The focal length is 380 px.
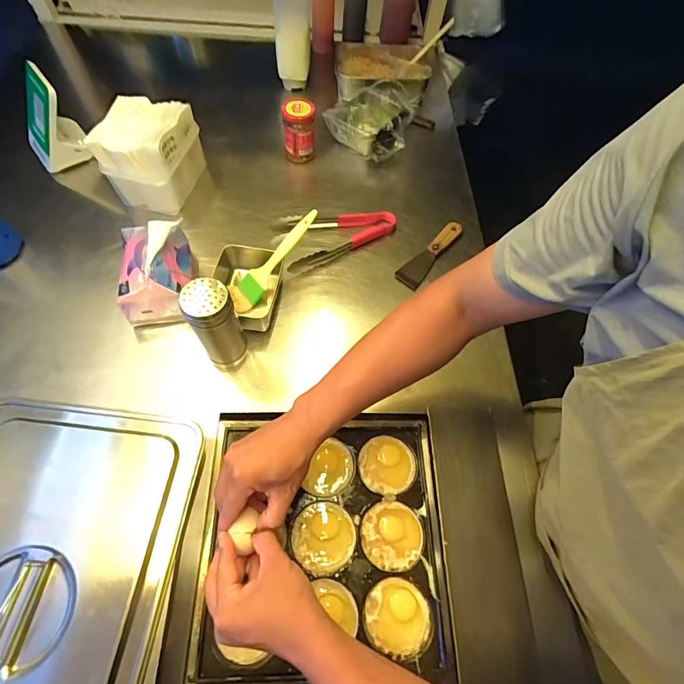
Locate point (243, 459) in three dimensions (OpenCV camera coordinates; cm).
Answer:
(-10.2, 12.2, 39.8)

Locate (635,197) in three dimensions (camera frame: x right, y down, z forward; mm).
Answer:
(167, -82, 218)

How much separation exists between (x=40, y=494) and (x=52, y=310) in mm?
317

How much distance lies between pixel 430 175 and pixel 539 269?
0.637 m

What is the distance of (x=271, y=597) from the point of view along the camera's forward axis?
35.2 centimetres

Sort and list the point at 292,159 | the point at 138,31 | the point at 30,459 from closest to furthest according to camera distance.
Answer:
1. the point at 30,459
2. the point at 292,159
3. the point at 138,31

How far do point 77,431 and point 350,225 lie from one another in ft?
1.822

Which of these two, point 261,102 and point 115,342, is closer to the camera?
point 115,342

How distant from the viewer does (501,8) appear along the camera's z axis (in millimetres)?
1154

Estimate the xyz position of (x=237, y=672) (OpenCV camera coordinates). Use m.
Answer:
(-0.114, 0.359, 0.418)

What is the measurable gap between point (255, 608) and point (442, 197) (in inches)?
30.75

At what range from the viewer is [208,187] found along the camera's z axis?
0.783 metres

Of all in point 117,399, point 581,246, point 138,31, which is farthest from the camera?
point 138,31

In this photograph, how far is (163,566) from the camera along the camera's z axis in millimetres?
454

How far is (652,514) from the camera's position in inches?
10.10

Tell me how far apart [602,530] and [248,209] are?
723mm

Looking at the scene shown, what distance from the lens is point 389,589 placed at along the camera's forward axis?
471mm

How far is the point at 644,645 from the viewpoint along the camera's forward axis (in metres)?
0.309

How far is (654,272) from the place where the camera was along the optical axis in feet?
0.736

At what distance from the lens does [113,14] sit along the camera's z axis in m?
1.027

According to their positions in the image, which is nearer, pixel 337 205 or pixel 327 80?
pixel 337 205

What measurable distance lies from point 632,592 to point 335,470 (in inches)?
13.03

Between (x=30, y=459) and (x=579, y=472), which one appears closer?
(x=579, y=472)
